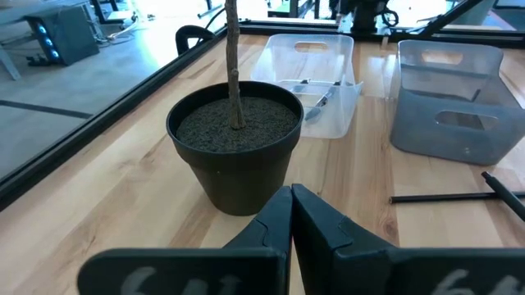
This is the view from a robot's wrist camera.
Operator: At what distance from the camera does the plant pot at column 239, row 175 appear?
A) 0.216 metres
B) 0.120 metres
C) 0.391 metres
Robot: A
Operator: How far from the tips of my gripper is the dark stick at column 496, row 185?
A) 0.291 metres
B) 0.560 metres
Robot: A
Operator: Would the gripper have to move left or right to meet the plant pot at column 239, row 175?
A) left
B) right
Robot: A
